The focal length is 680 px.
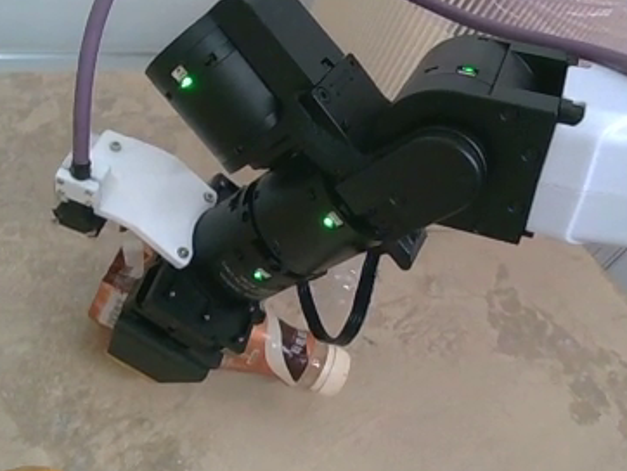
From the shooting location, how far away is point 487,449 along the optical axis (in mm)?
499

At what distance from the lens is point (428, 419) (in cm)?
49.4

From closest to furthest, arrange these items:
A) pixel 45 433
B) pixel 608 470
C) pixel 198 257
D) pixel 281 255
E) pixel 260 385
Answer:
pixel 281 255
pixel 198 257
pixel 45 433
pixel 260 385
pixel 608 470

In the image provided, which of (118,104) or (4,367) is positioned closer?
(4,367)

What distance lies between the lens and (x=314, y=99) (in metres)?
0.27

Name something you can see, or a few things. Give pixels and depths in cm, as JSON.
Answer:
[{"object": "bottle", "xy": [288, 357], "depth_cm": 42.0}]

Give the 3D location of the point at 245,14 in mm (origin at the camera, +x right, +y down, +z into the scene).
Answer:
(-27, -86, 266)

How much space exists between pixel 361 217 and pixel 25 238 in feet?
0.89

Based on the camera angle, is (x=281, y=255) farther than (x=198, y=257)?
No

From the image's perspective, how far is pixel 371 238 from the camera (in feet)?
0.96

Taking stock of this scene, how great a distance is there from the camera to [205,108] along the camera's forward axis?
285 mm

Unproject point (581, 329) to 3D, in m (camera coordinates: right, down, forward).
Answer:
(0.263, 0.093, 0.650)

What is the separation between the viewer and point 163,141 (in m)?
0.58

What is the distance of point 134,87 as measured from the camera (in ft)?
2.01

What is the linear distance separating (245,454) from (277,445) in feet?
0.08

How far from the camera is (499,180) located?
0.25m

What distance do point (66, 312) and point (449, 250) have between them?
36.0 cm

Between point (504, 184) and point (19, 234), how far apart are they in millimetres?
336
